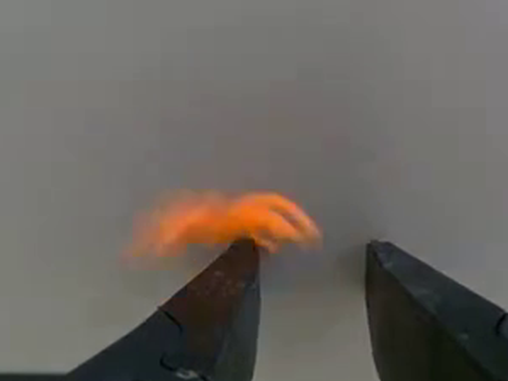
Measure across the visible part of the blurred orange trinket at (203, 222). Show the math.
Actual span ~ 3.7 cm
Edge pixels: (139, 225), (312, 219)
Span in the image = sqrt((312 - 139)**2 + (225 - 219)**2) = 173 px
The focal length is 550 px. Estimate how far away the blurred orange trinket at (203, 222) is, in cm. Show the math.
Distance = focal length * actual span / span in the image = 550 * 3.7 / 173 = 11.8 cm
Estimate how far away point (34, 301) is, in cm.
12.2
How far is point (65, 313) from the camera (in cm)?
12.2
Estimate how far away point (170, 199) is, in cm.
11.6
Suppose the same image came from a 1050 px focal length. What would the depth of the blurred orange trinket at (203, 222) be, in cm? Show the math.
Distance = focal length * actual span / span in the image = 1050 * 3.7 / 173 = 22.5 cm
